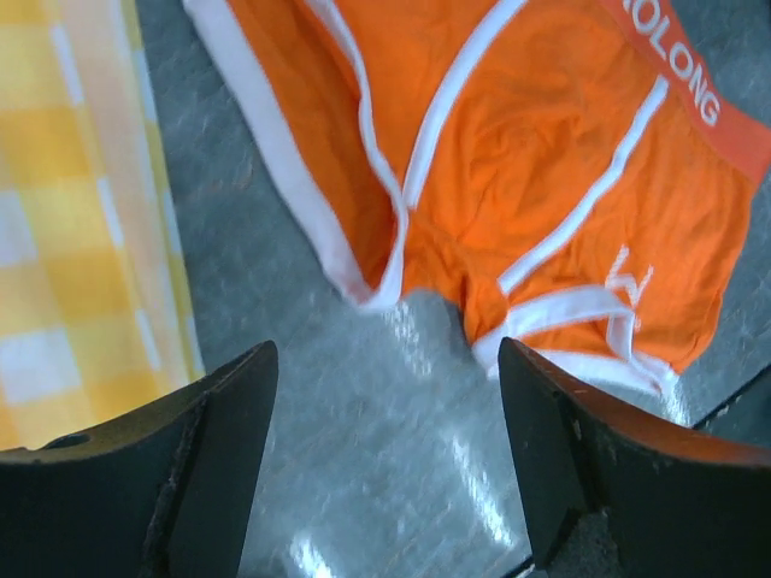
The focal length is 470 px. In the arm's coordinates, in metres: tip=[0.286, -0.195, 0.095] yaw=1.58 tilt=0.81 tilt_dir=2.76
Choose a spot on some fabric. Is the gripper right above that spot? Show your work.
Fabric: at (98, 330)
Going straight down, the gripper lands at: (325, 306)
Gap right in the picture: about -0.095 m
Gap up in the picture: about -0.001 m
Picture right, in the arm's axes = (cos(yaw), sin(yaw)) = (cos(1.58), sin(1.58)) = (-0.009, 1.000)
Picture up, in the arm's axes = (-sin(yaw), cos(yaw)) = (-1.000, -0.009)
Move = gap right * picture right + gap up * picture up = -0.095 * (-0.009, 1.000) + (-0.001) * (-1.000, -0.009) = (0.002, -0.095) m
Goal = tip + move = (0.286, -0.195) + (0.002, -0.095) = (0.288, -0.290) m
Distance to move = sqrt(0.002^2 + (-0.095)^2) = 0.095 m
Lined up (within 0.02 m)? 0.095 >= 0.02, so no
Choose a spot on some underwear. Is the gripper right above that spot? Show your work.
Underwear: at (542, 163)
Going straight down, the gripper lands at: (325, 306)
Gap right in the picture: about 0.118 m
Gap up in the picture: about 0.070 m
Picture right, in the arm's axes = (cos(yaw), sin(yaw)) = (cos(1.58), sin(1.58)) = (-0.009, 1.000)
Picture up, in the arm's axes = (-sin(yaw), cos(yaw)) = (-1.000, -0.009)
Move = gap right * picture right + gap up * picture up = 0.118 * (-0.009, 1.000) + 0.070 * (-1.000, -0.009) = (-0.071, 0.117) m
Goal = tip + move = (0.286, -0.195) + (-0.071, 0.117) = (0.215, -0.078) m
Distance to move = sqrt((-0.071)^2 + 0.117^2) = 0.137 m
Lined up (within 0.02 m)? 0.137 >= 0.02, so no
